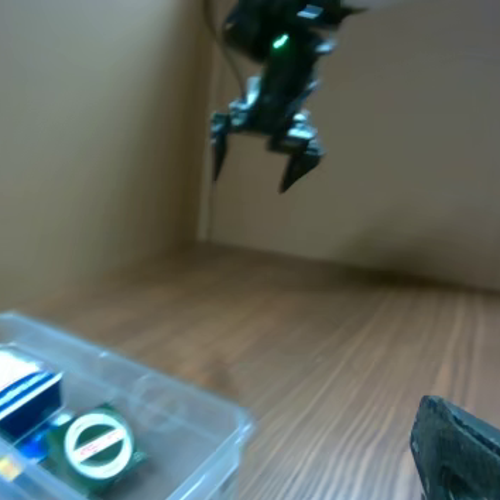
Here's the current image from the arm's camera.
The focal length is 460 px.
> Question for the scene: gripper goes 10 in ahead in its facing direction — is the container near <191, 428> still beyond it?
nope
> How far up or down in the gripper frame must the TCP shift to be aligned with the container near <191, 428>? (in inches) Roughly is fine.
down: 8
